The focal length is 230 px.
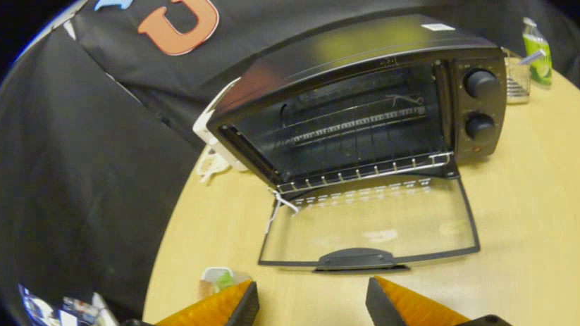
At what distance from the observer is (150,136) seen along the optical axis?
0.81 m

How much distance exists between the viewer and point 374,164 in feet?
0.97

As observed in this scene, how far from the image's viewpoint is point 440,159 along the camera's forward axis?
0.25 m

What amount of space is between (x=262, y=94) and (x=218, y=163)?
42.0 centimetres

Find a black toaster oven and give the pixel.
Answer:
(362, 99)

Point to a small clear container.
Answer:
(517, 79)

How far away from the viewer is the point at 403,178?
1.006 ft

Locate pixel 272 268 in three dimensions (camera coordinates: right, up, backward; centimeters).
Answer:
(-3.1, -18.4, -31.3)

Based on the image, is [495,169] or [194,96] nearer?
[495,169]

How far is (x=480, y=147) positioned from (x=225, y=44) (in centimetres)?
70.7

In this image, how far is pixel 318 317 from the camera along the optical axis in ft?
0.73

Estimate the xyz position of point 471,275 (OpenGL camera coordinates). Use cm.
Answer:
(20.8, -14.1, -16.5)

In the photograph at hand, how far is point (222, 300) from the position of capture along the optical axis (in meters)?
0.10

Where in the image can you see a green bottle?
[536,54]

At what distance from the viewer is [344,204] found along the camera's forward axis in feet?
1.08

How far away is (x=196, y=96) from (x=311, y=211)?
65.3 cm

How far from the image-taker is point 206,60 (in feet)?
2.08

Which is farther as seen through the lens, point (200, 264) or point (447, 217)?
point (200, 264)

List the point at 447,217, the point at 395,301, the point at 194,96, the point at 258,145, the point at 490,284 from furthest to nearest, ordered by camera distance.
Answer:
the point at 194,96 > the point at 258,145 > the point at 447,217 > the point at 490,284 > the point at 395,301

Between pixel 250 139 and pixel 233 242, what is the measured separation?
0.23 m
